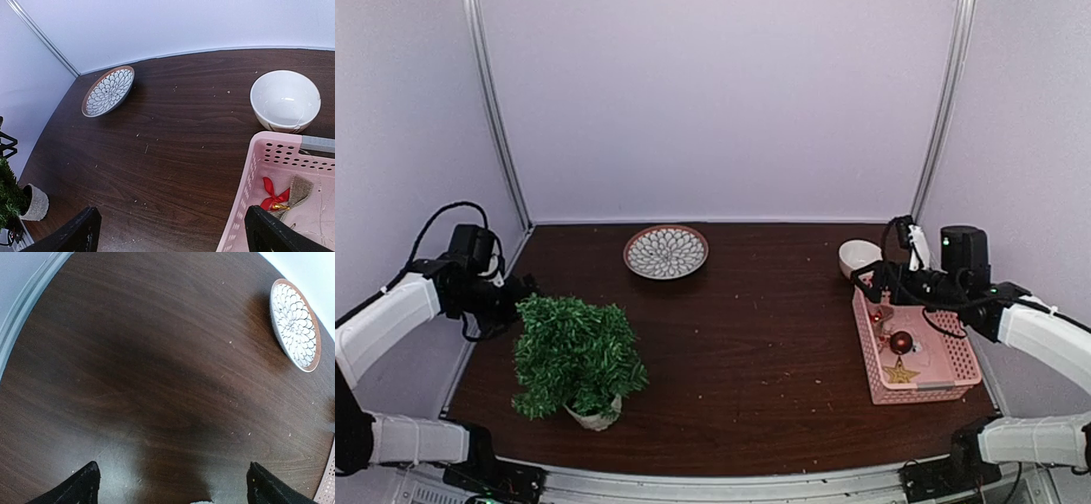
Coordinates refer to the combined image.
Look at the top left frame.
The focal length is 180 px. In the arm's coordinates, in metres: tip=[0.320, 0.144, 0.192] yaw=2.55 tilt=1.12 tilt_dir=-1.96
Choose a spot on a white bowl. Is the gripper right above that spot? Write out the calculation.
White bowl: at (285, 100)
Spot straight below the gripper: (222, 231)
Gap right in the image: about 0.155 m
Gap up in the image: about 0.184 m
Image right, in the arm's axes = (cos(yaw), sin(yaw)) = (cos(2.55), sin(2.55)) = (-0.830, 0.558)
Image up, in the arm's axes = (-sin(yaw), cos(yaw)) = (-0.558, -0.830)
Move = gap right * image right + gap up * image up = 0.155 * (-0.830, 0.558) + 0.184 * (-0.558, -0.830) = (-0.231, -0.066) m
New position = tip + move = (0.320, 0.144) + (-0.231, -0.066) = (0.089, 0.078) m
Length of the move = sqrt((-0.231)^2 + (-0.066)^2) = 0.240 m
Lined up (within 0.02 m)? 0.240 >= 0.02, so no
